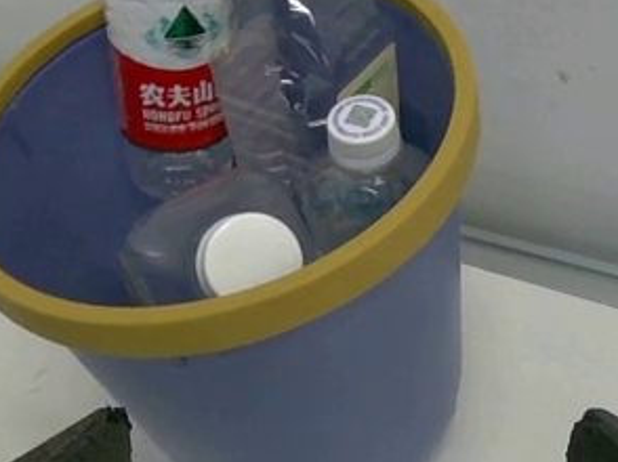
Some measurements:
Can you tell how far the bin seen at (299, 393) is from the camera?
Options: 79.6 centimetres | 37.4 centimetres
37.4 centimetres
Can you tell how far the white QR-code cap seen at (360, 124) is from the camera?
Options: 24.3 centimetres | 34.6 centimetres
34.6 centimetres
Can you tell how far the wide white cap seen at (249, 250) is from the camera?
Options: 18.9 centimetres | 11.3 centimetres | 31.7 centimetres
31.7 centimetres
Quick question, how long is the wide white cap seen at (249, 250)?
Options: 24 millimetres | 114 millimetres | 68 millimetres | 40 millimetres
40 millimetres
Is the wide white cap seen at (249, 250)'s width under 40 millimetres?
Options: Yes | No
Yes
